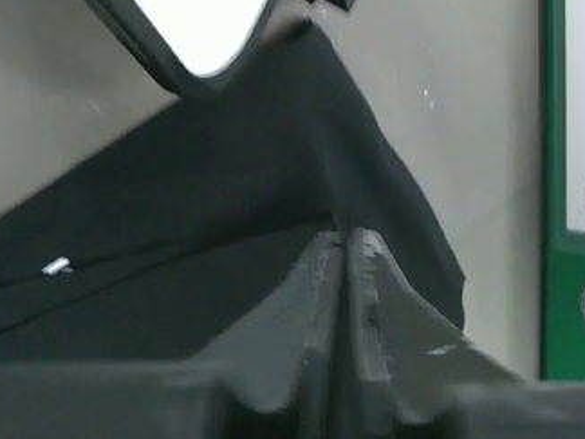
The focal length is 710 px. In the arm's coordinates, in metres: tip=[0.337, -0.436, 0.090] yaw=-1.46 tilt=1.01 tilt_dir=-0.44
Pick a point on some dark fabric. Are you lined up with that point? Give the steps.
Dark fabric: pixel (179, 226)
Where the gripper would land, going straight down: (193, 213)
Offset right in the image ≈ -0.003 m
Offset up in the image ≈ -0.004 m
Image right, in the arm's axes = (cos(yaw), sin(yaw)) = (cos(-1.46), sin(-1.46)) = (0.111, -0.994)
Image up, in the arm's axes = (-sin(yaw), cos(yaw)) = (0.994, 0.111)
Move = offset right × image right + offset up × image up = -0.003 × (0.111, -0.994) + (-0.004) × (0.994, 0.111) = (-0.004, 0.003) m
Target = tip + move = (0.337, -0.436) + (-0.004, 0.003) = (0.333, -0.433) m
Distance to move = √((-0.004)² + 0.003²) = 0.005 m
Lined up (within 0.02 m)? 0.005 < 0.02, so yes
